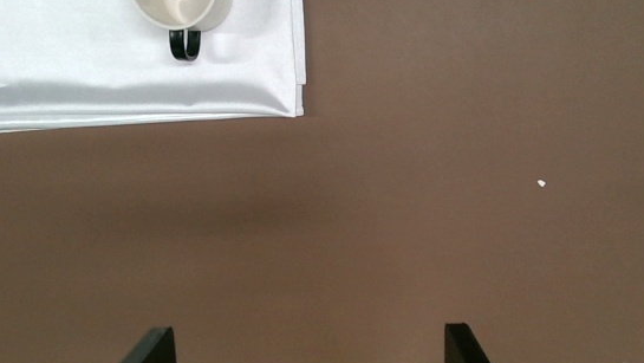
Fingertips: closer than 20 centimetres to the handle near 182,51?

no

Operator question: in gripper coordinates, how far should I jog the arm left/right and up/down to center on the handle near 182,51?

16.4 centimetres to the left and 14.6 centimetres up

